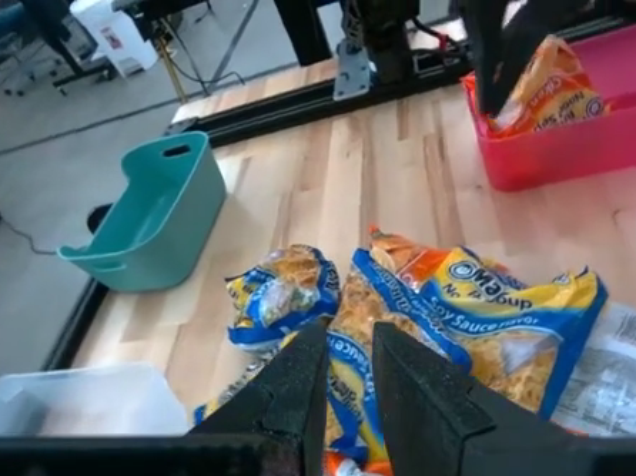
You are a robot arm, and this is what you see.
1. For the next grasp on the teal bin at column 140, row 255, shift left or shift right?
Confirmed: left.
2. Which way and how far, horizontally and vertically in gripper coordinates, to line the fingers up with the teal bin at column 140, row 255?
The alignment correction needed for the teal bin at column 140, row 255 in the gripper frame is 18.1 centimeters to the left and 9.9 centimeters down.
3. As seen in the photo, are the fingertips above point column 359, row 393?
Yes.
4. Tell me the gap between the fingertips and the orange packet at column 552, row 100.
39.6 centimeters in a straight line.
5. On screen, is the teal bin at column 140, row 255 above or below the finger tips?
In the 2D image, the teal bin at column 140, row 255 is above the finger tips.
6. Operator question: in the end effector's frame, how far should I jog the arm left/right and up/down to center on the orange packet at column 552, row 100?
Move the gripper 20.6 centimeters to the right and 5.0 centimeters up.
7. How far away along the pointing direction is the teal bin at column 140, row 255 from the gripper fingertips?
34.4 centimeters.
